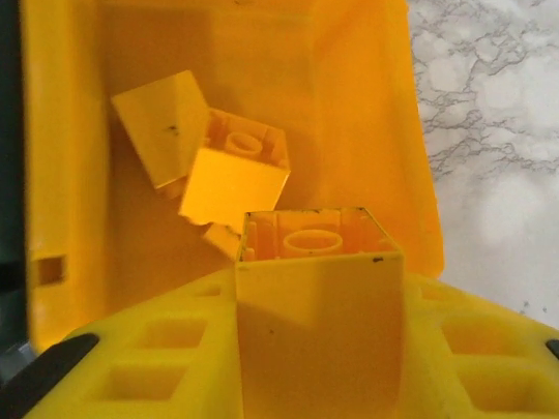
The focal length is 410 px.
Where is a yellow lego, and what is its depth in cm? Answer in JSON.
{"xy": [239, 173], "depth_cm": 13.9}
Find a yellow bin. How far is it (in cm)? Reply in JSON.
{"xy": [283, 15], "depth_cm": 21.3}
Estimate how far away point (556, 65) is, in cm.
28.3
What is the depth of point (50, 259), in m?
0.100
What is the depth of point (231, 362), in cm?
6.0
